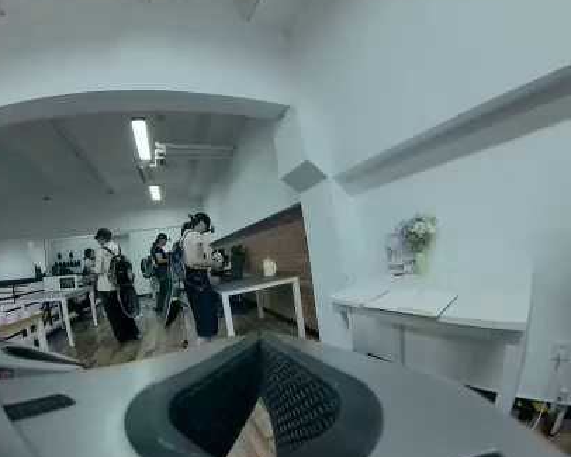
Out of point (308, 315) and point (206, 44), which is closer in?
=> Point (206, 44)
Out of point (139, 66) and point (89, 232), which is closer in?
=> Point (139, 66)
Out of point (279, 203) and point (255, 193), which is closer in?
=> Point (279, 203)
Is distance camera to point (184, 210) smaller than 8 ft? True or false?
=> False
Give me the direct distance from point (139, 66) to point (255, 193).
=> 6.6 ft
How long would a straight line from point (279, 203) to point (184, 210) be?
=> 15.1 ft
how far point (206, 44) from point (308, 315)
=> 9.0 ft
